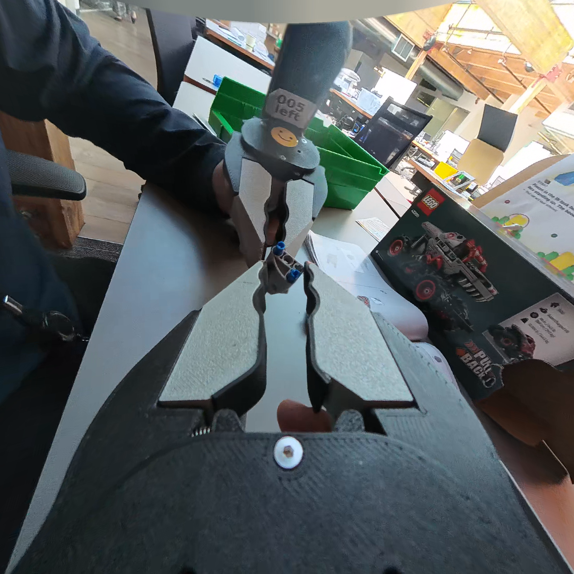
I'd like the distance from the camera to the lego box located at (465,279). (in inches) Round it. Roughly 12 in from the viewpoint.
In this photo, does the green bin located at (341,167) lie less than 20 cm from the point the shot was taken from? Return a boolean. False
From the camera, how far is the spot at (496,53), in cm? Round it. That's 481 cm.
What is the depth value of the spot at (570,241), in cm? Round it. Looks like 34 cm.
